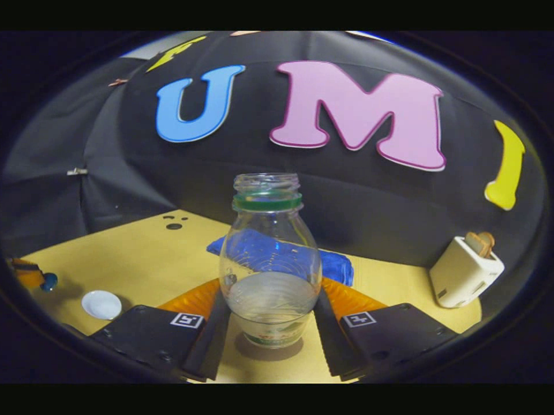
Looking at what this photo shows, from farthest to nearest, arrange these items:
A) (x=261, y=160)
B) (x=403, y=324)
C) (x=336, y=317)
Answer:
(x=261, y=160)
(x=336, y=317)
(x=403, y=324)

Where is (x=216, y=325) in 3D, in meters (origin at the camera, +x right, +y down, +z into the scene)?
(-0.032, 0.071, 0.074)

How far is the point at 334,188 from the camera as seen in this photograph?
35.7cm

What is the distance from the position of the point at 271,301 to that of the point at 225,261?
0.038m

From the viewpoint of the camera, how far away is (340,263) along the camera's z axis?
0.351 meters

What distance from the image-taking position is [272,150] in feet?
1.203

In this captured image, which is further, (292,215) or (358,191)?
(358,191)

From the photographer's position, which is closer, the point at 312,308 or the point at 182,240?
the point at 312,308

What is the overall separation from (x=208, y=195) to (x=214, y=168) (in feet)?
0.340

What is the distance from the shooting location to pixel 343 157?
31.7 cm

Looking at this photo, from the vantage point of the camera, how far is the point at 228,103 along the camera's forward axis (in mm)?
346

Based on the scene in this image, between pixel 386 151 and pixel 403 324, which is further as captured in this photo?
pixel 386 151

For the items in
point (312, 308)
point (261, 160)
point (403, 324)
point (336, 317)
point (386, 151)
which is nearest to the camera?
point (403, 324)

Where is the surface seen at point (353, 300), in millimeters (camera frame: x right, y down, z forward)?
(50, 68, 98)

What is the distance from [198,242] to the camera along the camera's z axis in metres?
0.445

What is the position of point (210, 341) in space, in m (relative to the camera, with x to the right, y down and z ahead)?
(-0.031, 0.072, 0.060)

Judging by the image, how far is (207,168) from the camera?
0.446 meters

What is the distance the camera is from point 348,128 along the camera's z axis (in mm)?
284

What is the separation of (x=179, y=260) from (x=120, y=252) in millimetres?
170

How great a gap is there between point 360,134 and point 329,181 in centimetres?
12.4

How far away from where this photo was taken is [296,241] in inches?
3.90

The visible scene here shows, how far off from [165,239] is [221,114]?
393mm

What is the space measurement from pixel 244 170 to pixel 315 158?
0.169m
